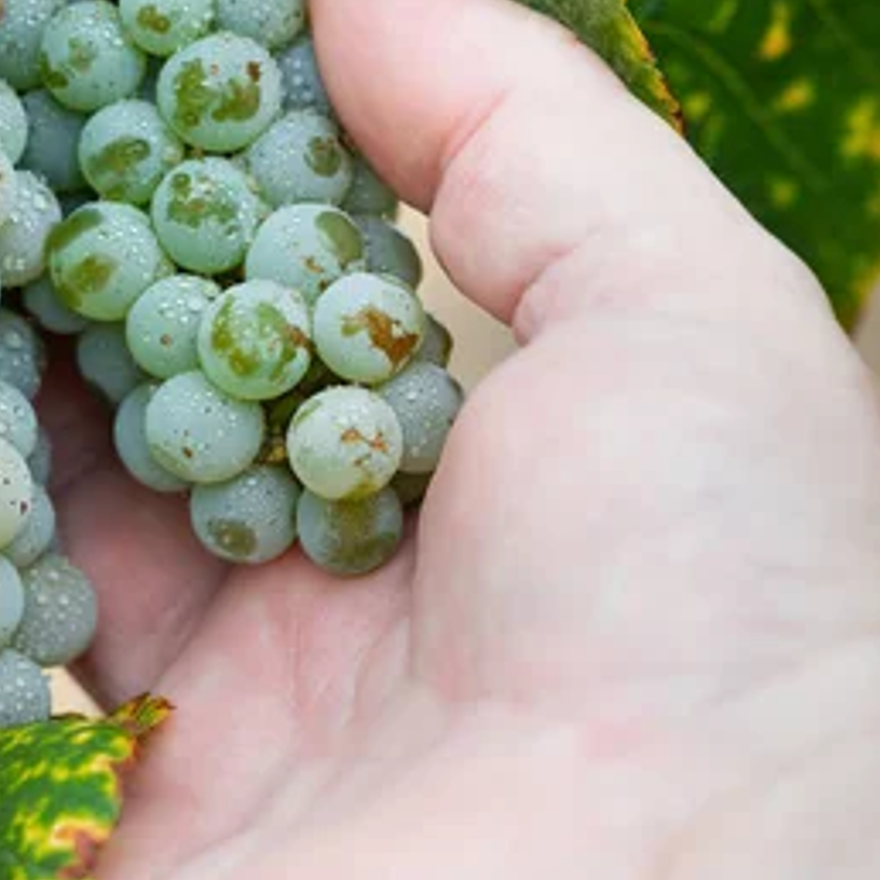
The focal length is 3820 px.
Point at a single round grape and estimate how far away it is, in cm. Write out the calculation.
Pixel: (220, 93)
Edge pixels: (162, 110), (277, 73)
Apparent size = sqrt((277 - 162)**2 + (110 - 73)**2) = 121 px
Actual size ~ 1.3 cm
Distance = focal length * actual size / apparent size = 3820 * 1.3 / 121 = 41.0 cm
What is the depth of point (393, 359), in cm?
41.0
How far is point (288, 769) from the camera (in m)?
0.408
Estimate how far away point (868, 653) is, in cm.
37.7
